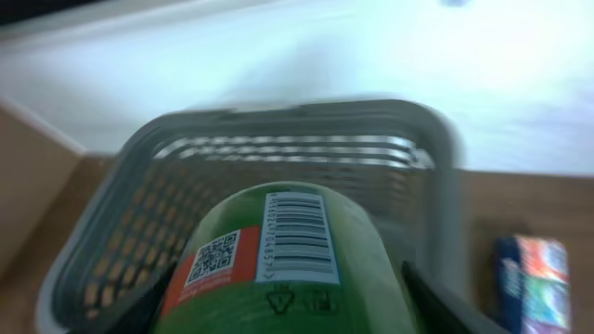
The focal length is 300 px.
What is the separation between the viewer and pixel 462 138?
48.4 centimetres

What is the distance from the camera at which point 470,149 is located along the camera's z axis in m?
0.501

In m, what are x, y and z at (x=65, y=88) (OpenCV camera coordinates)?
(-0.508, -0.172, 0.662)

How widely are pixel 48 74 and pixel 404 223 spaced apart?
0.765m

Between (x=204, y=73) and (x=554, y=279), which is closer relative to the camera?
(x=554, y=279)

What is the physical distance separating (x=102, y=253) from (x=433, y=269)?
0.403 m

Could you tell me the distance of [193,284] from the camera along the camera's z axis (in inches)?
2.69

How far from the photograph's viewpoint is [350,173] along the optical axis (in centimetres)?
43.8

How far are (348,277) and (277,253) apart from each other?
0.017 metres

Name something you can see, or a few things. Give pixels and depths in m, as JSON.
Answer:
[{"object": "green canister", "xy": [279, 250], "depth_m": 0.070}]

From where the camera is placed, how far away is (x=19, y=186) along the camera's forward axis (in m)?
0.829

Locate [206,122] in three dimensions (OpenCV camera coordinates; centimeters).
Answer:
(-12.3, -6.0, 42.1)

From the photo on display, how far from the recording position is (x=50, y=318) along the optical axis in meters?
0.322

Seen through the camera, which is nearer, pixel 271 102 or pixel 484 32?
pixel 484 32

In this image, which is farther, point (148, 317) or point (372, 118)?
point (372, 118)

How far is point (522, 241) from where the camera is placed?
40.3cm

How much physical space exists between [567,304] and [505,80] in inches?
12.32

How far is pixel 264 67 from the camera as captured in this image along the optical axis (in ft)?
1.512
